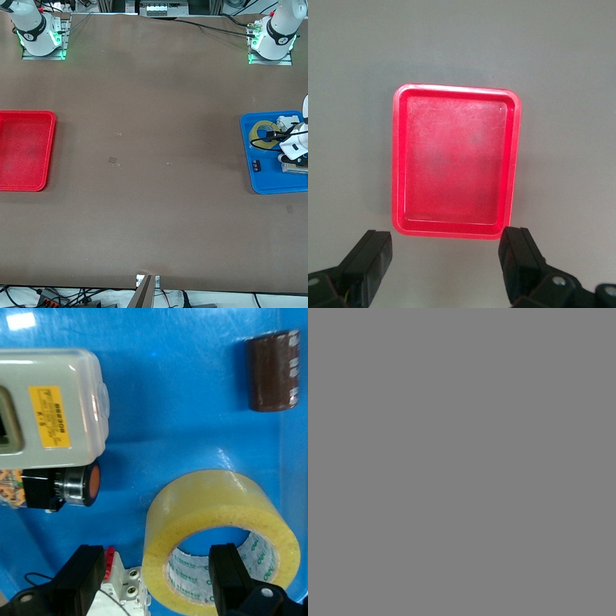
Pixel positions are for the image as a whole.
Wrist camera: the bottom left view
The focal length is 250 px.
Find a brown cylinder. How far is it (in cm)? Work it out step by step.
Position in the image: (273, 370)
Endpoints: (272, 333), (272, 411)
Span in the image = 411 − 333 = 78 px
Real span ≈ 4.3 cm
Distance = focal length × real span / span in the image = 250 × 4.3 / 78 = 13.8 cm
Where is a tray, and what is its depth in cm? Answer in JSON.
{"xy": [177, 385], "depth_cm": 16.4}
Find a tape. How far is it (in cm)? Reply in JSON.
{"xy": [187, 519], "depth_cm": 15.7}
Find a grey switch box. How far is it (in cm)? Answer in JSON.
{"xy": [30, 410], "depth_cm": 11.9}
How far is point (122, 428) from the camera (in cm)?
17.6
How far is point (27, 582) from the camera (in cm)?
20.7
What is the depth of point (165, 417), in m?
0.17
